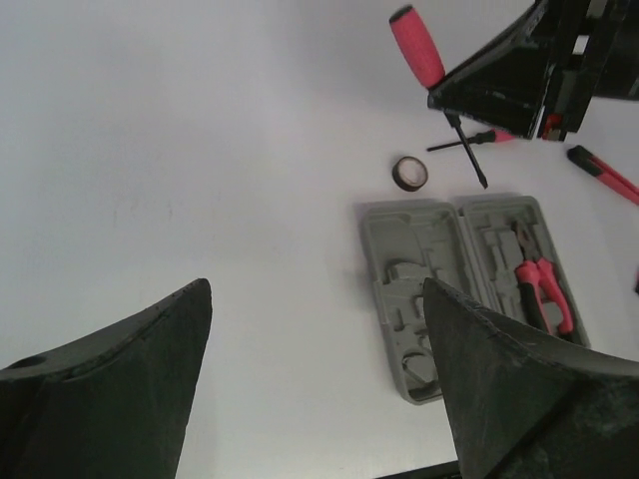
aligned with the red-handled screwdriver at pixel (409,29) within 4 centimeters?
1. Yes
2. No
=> 2. No
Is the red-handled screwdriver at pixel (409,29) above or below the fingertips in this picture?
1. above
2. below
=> 1. above
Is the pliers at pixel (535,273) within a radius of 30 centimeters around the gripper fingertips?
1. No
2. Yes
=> 1. No
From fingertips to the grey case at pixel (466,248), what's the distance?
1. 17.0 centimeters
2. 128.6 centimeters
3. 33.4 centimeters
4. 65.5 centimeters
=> 3. 33.4 centimeters
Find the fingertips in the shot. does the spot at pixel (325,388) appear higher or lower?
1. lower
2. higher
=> 1. lower
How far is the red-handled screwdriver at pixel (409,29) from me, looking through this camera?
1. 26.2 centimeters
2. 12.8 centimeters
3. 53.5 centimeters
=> 1. 26.2 centimeters
